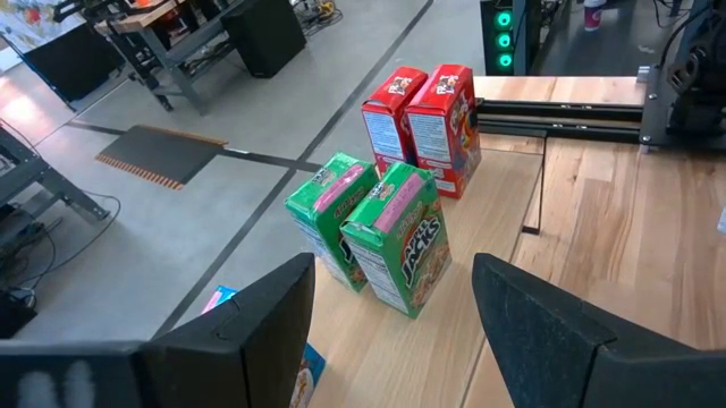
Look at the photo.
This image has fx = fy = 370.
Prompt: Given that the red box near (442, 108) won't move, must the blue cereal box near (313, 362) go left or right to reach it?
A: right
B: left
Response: A

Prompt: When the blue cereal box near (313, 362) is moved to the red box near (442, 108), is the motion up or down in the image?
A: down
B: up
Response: B

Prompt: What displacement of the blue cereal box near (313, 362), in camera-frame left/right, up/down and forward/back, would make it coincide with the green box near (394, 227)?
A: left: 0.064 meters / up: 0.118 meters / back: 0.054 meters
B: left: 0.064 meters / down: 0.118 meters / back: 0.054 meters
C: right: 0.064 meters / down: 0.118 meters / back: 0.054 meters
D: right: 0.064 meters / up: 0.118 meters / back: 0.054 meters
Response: D

